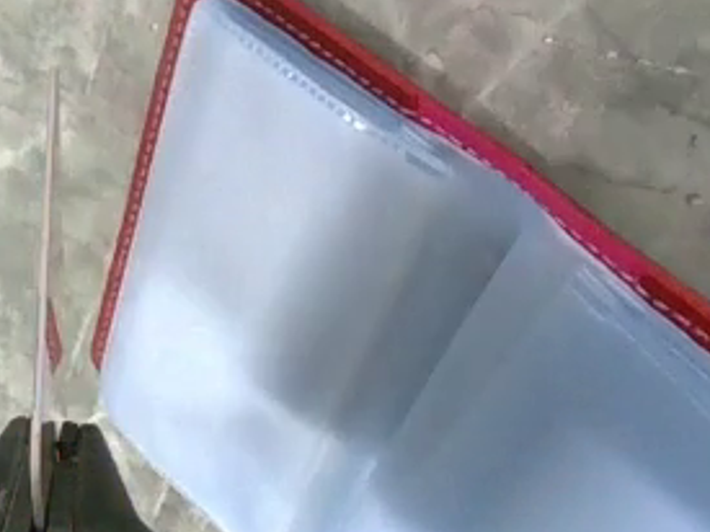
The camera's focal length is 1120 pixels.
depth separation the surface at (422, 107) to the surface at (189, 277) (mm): 36
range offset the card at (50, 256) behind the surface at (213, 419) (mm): 49
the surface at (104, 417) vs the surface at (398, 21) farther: surface at (104, 417)
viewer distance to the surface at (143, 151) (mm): 231
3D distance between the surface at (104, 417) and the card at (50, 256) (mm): 42
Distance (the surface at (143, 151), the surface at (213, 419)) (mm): 58
